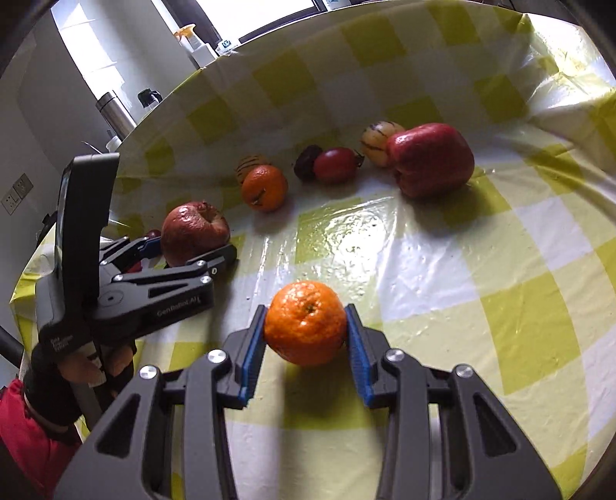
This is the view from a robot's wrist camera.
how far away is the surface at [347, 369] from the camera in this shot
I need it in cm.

Approximately 10.9 centimetres

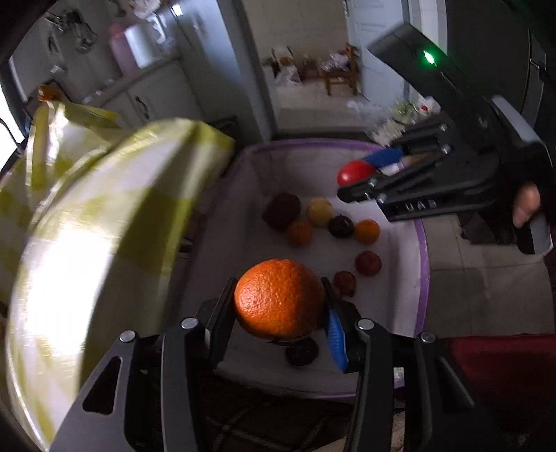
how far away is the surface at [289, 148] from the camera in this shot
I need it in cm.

Approximately 33.0 centimetres

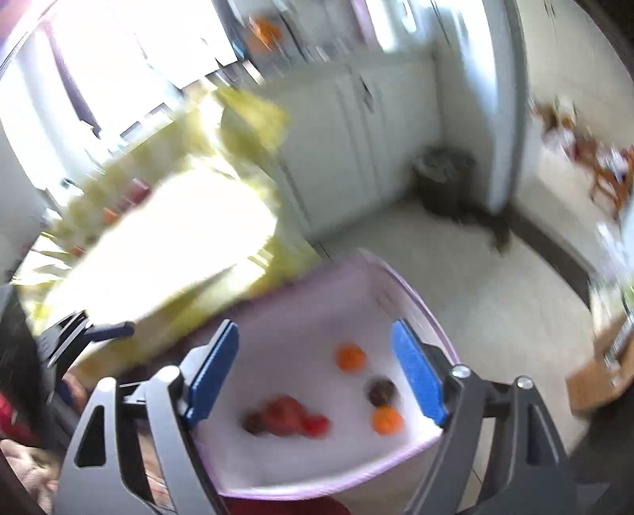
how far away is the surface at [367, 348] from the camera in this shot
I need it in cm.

Approximately 35.2 centimetres

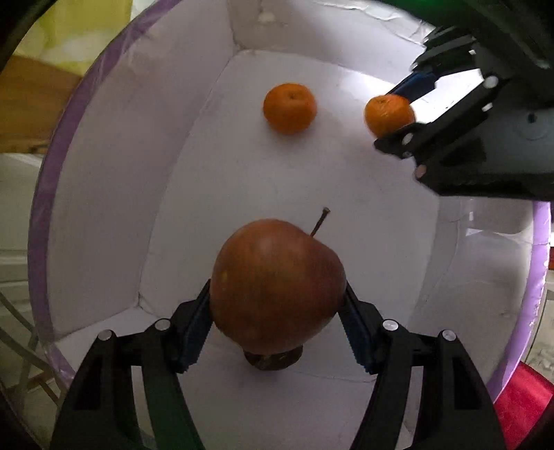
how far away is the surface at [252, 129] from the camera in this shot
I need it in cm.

Approximately 14.7 centimetres

